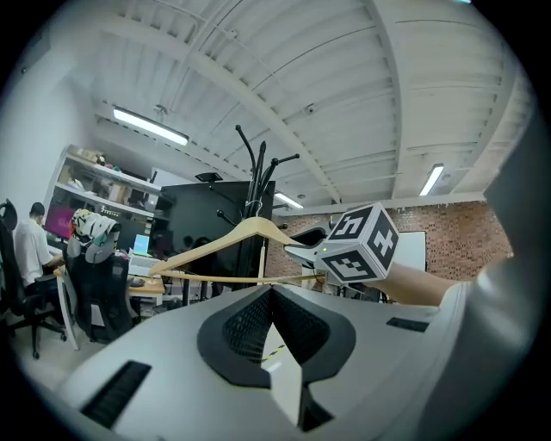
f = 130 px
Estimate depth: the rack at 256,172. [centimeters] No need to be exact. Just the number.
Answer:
50
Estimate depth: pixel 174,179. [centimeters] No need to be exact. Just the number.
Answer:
278
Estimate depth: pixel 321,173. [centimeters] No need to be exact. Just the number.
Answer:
255
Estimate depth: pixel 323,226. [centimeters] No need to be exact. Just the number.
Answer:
23
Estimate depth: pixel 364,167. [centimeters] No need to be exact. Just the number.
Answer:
221
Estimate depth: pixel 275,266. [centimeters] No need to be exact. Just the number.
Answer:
448
